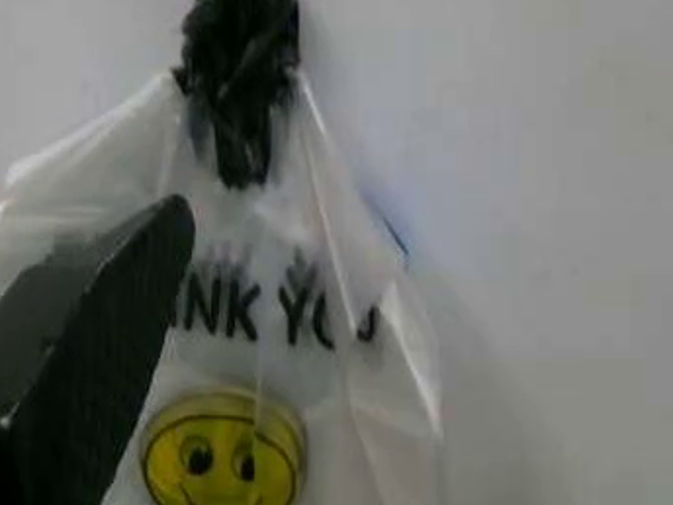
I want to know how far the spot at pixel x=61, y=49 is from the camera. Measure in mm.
About 487 mm
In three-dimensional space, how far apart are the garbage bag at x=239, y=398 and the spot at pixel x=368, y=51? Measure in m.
About 0.202 m
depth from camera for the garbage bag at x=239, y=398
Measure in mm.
About 446 mm
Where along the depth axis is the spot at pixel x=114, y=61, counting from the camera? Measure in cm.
About 48.0 cm
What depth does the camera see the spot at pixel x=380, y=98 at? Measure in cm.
About 44.9 cm
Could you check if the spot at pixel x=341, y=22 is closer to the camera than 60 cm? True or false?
True
